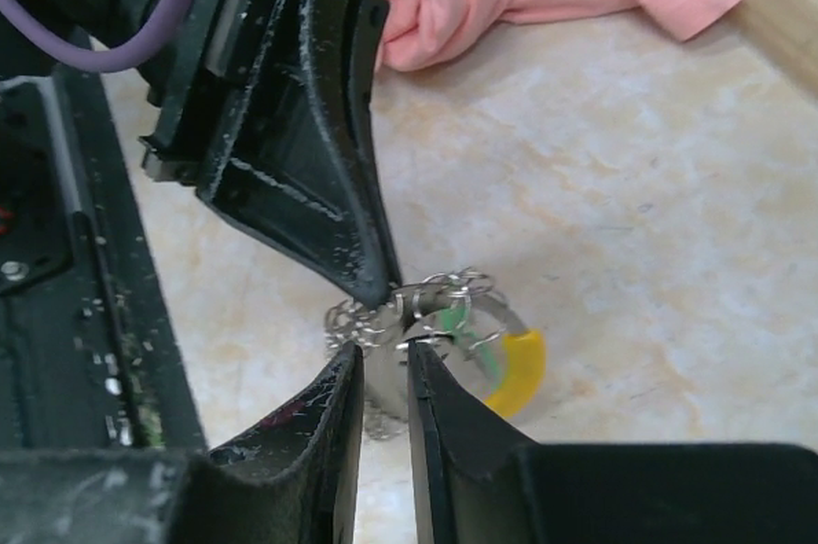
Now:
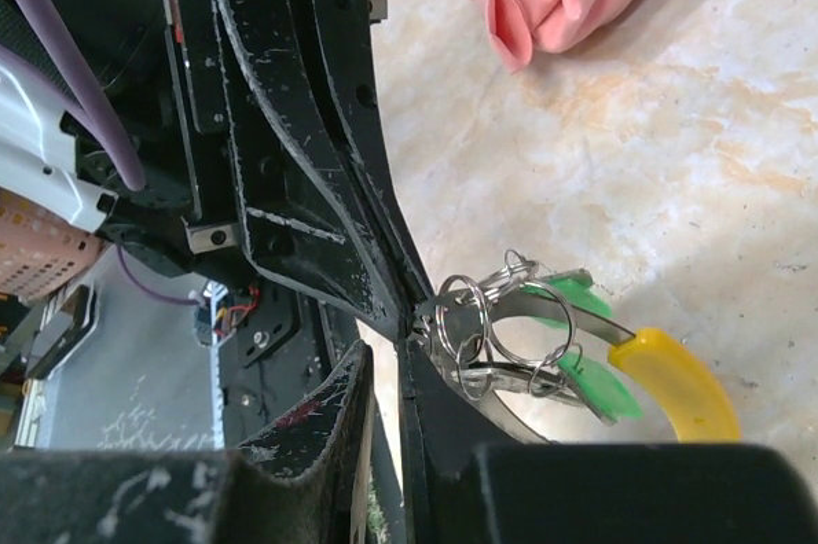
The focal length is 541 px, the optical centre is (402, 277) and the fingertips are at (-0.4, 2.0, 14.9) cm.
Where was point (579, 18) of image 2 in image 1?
[432, 51]
